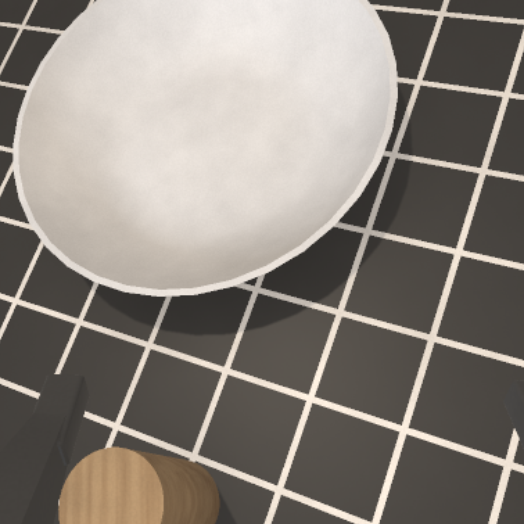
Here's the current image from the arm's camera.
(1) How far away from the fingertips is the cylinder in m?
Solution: 0.089
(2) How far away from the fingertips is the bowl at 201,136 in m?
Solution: 0.202
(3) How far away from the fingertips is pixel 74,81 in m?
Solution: 0.244
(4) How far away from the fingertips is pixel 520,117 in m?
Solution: 0.205
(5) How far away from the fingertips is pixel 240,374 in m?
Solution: 0.133
